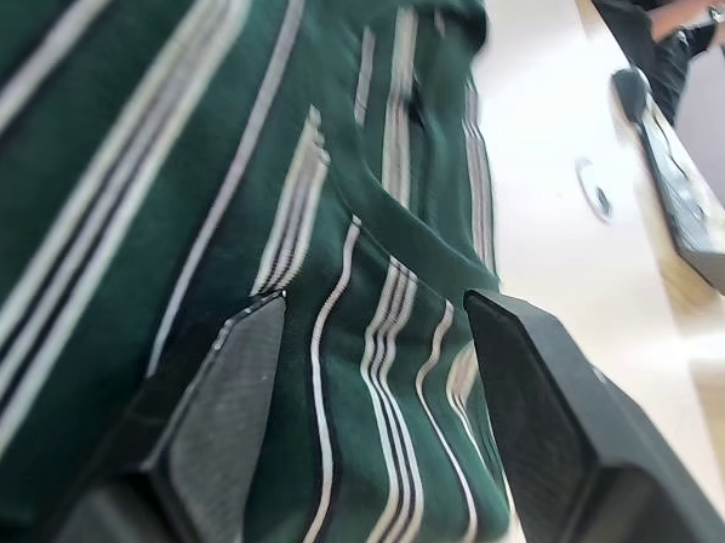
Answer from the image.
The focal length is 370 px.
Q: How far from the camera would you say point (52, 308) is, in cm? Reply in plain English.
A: The z-distance from the camera to point (52, 308) is 7.6 cm.
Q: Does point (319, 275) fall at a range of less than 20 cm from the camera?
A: Yep.
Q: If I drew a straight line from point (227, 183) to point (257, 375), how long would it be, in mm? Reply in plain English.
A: The direct distance between point (227, 183) and point (257, 375) works out to 52 mm.
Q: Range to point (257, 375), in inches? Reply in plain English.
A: Seen from the camera, point (257, 375) lies at a depth of 3.2 in.
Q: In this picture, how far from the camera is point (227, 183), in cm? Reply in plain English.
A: Point (227, 183) has a depth from the camera of 10.1 cm.
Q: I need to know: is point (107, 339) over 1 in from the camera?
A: Yep.
